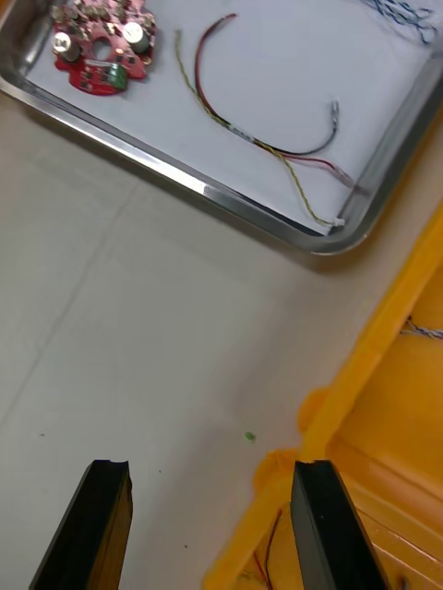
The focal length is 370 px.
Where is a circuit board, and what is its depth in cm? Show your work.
Position in the image: (128, 33)
Endpoints: (53, 47), (153, 47)
Size in pixels = 153 - 53 = 100 px
Real size ≈ 8.5 cm
Distance = focal length × real size / size in pixels = 370 × 8.5 / 100 = 31.4 cm
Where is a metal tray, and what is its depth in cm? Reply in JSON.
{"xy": [23, 31], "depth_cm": 31.6}
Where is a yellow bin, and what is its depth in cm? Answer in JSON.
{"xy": [383, 422], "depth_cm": 28.9}
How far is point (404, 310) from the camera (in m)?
0.227
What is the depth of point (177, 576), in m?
0.304
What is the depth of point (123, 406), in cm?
31.0
